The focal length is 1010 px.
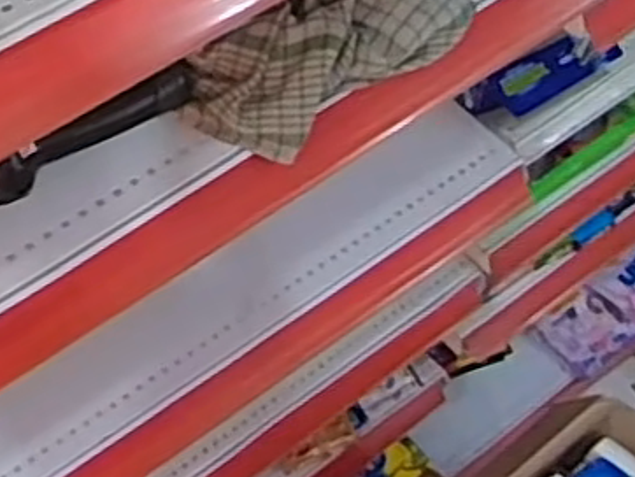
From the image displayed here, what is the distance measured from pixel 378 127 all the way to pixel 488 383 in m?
1.073

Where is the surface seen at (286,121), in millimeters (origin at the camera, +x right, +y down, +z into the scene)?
(-19, -72, 624)

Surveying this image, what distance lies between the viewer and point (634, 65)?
97.5cm

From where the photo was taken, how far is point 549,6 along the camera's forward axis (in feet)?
2.436

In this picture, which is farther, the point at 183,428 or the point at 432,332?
the point at 432,332

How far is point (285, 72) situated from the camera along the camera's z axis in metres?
0.629

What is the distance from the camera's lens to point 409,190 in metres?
0.901

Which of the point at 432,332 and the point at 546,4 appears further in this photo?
the point at 432,332

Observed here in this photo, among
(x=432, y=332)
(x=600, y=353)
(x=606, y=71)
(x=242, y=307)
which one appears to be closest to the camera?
(x=242, y=307)

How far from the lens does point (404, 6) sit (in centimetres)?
64.5

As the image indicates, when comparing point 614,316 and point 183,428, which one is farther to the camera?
point 614,316

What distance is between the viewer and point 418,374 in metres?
1.299

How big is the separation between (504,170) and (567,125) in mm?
111

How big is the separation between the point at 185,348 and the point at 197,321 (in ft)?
0.078

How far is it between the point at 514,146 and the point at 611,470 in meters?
0.369

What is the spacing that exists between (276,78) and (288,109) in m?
0.022

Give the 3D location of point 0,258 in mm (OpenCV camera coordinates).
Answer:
(-186, 12, 580)

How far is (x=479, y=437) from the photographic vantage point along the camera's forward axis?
1669 mm

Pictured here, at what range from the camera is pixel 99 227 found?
0.600 metres

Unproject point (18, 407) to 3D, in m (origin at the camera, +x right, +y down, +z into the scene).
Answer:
(-0.230, 0.130, 0.758)

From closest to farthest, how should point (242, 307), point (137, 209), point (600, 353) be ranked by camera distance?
point (137, 209) < point (242, 307) < point (600, 353)

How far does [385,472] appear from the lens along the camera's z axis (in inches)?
56.18

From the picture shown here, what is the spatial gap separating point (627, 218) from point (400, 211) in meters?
0.585
